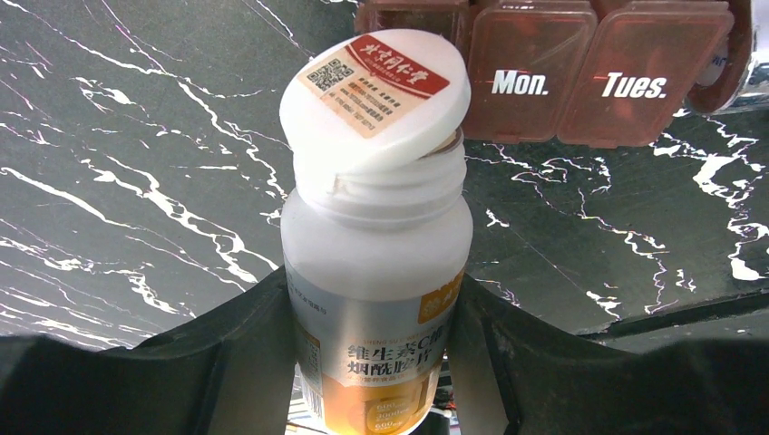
Q1. For my lab report, what is the width of the round white lid seen at column 359, row 79? Give it in cm. Digits only.
A1. 3.7

Q2. How far off is the white pill bottle seen at column 377, row 221 from whoever took this picture? Give it in cm. Digits only.
A2. 8.0

